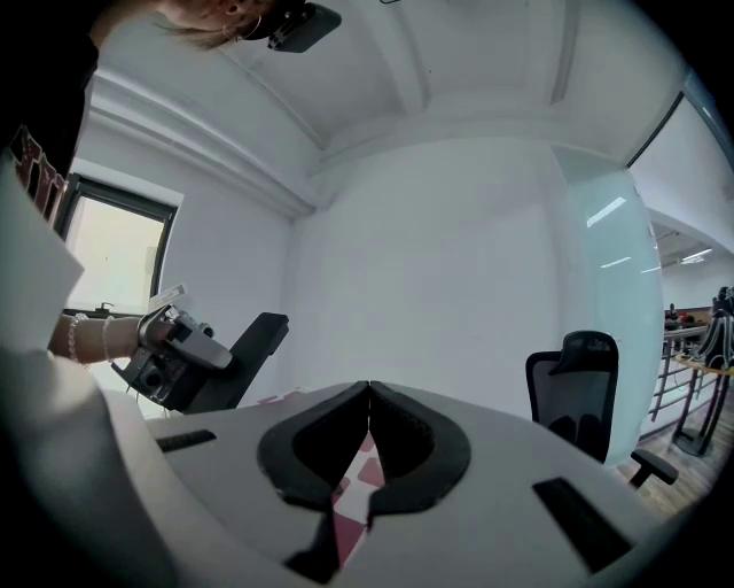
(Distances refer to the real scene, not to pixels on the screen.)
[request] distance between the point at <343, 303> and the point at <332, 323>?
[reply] 19 cm
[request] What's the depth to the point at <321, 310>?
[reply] 140 cm
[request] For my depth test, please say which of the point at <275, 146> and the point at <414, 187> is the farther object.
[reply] the point at <275, 146>
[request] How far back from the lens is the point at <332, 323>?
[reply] 134 cm
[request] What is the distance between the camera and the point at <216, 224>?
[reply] 106 cm
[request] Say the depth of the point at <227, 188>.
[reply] 108 cm
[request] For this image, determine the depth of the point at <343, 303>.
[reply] 131 cm
